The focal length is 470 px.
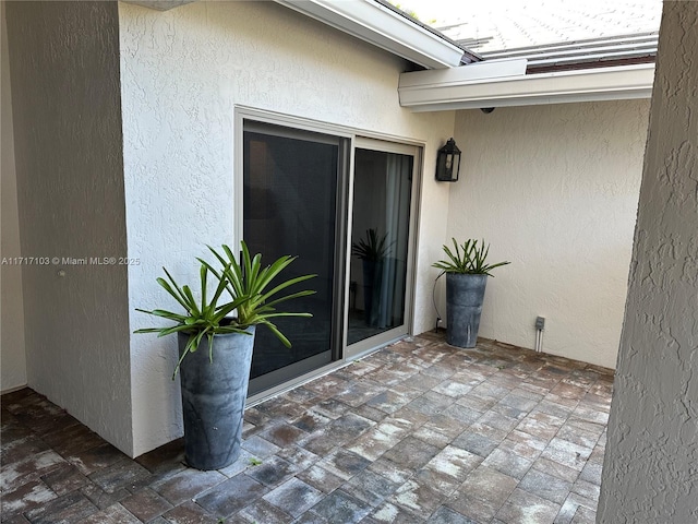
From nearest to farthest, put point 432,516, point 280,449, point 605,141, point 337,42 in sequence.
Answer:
point 432,516, point 280,449, point 337,42, point 605,141

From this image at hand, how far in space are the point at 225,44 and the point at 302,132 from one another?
90 centimetres

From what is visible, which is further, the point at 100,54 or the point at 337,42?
the point at 337,42

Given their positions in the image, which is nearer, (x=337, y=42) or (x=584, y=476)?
(x=584, y=476)

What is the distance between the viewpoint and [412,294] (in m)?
5.39

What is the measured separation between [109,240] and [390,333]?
10.6 ft

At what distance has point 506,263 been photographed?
520 centimetres

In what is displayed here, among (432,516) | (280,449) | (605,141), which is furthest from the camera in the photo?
(605,141)

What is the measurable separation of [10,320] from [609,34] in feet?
17.3

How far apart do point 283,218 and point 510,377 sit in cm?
258

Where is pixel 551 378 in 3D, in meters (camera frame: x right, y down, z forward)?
(1.90, 1.09, 4.45)

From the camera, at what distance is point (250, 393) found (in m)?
3.64

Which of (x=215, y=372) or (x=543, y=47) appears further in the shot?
(x=543, y=47)

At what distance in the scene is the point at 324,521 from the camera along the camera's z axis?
239cm

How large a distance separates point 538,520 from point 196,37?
10.9 feet

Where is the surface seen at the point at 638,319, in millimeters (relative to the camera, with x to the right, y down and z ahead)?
(787, 156, 1285)

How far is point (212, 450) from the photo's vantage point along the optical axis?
275 centimetres

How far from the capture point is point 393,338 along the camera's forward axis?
528 centimetres

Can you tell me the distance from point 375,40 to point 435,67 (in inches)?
35.5

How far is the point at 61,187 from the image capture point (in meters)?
3.09

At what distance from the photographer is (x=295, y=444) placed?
10.1 feet

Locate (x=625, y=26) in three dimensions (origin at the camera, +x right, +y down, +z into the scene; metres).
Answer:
(2.22, -1.89, 3.79)

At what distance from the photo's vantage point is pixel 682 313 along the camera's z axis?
1217mm
